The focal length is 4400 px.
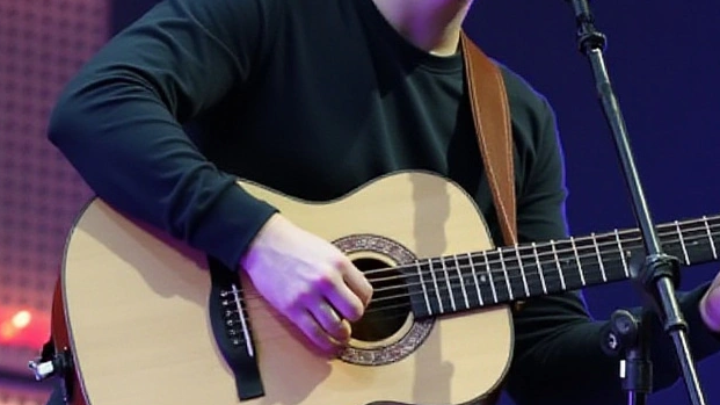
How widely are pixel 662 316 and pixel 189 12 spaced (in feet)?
4.00

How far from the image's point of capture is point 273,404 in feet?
20.5

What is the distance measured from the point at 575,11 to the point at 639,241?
690 millimetres

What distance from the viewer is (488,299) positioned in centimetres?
651

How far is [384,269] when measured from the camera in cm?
653

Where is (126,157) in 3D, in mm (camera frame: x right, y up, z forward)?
(-330, 64, 6243)

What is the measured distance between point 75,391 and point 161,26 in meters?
0.62

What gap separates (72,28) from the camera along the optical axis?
381 inches

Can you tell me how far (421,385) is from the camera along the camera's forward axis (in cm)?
634

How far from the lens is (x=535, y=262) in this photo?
259 inches

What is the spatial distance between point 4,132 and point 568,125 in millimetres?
2180

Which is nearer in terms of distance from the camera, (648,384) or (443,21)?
(648,384)

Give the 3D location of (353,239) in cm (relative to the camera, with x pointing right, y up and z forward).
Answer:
(-1, -6, 654)

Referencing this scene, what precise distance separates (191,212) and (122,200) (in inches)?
6.6

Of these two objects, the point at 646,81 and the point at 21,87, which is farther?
the point at 646,81

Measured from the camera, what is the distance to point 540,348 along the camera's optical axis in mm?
6904

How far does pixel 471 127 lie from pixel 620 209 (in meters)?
4.06

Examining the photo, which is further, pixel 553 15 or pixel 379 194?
pixel 553 15

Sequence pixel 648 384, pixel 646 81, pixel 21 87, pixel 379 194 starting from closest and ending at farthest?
pixel 648 384 → pixel 379 194 → pixel 21 87 → pixel 646 81

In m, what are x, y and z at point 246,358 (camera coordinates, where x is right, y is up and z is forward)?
(-0.16, -0.22, 6.29)

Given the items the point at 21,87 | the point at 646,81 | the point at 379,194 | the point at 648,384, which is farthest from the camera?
the point at 646,81

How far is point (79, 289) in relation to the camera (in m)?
6.29

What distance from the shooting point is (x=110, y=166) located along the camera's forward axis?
6.28 m
